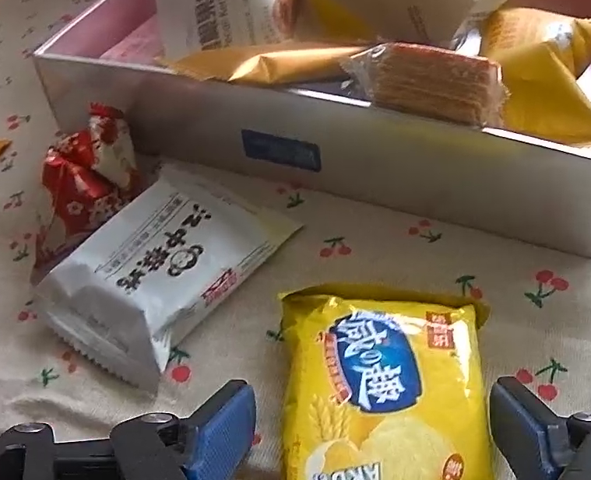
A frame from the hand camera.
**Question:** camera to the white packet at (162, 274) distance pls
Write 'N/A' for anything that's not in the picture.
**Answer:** 18.7 cm.

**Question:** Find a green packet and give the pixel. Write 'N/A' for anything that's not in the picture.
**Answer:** N/A

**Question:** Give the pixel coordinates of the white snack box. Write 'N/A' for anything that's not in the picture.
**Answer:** (373, 164)

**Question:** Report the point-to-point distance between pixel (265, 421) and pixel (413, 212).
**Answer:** Looks like 9.6 cm.

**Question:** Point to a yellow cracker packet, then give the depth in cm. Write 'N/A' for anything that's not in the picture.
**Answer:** (385, 398), 12.6 cm

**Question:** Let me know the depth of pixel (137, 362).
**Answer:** Estimated at 17.5 cm.

